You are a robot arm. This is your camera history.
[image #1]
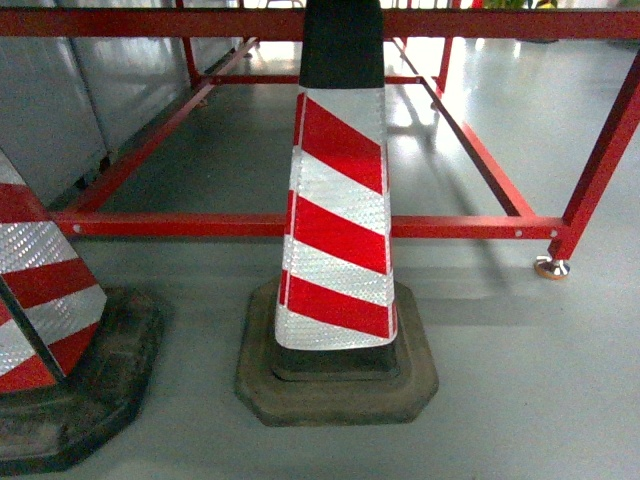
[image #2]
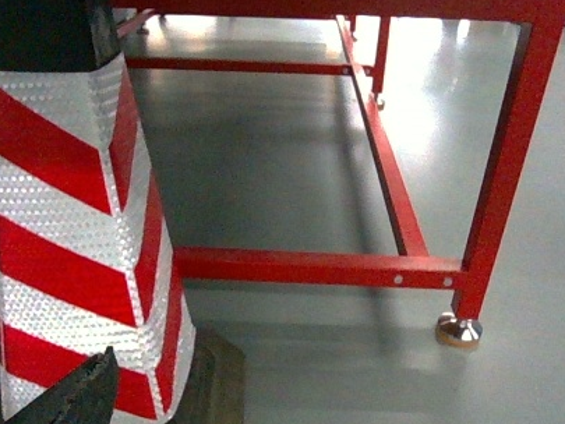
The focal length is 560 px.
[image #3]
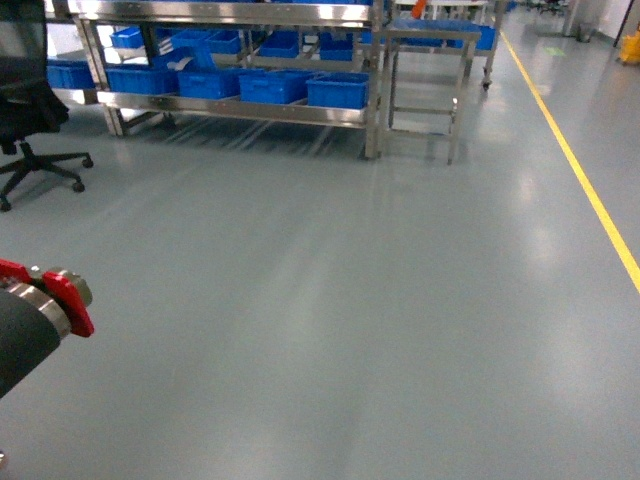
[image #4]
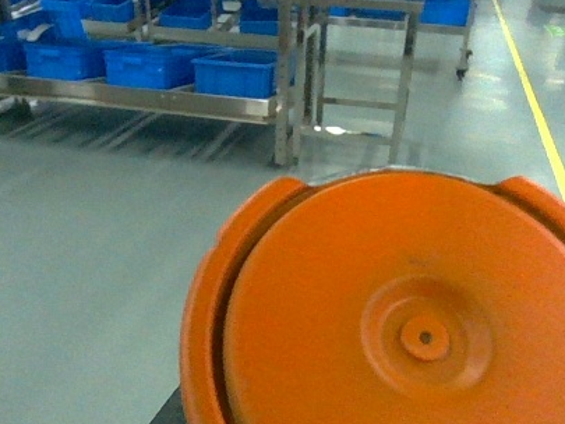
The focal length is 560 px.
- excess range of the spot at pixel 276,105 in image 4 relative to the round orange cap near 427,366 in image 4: 247 centimeters
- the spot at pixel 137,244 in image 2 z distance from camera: 58 centimeters
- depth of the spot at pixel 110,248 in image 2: 55 centimeters
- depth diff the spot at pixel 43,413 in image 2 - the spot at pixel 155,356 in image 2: -53 centimeters
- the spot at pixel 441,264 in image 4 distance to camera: 7 centimeters
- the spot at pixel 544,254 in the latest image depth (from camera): 7 centimeters
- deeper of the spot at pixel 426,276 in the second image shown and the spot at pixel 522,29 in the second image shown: The spot at pixel 426,276 in the second image shown
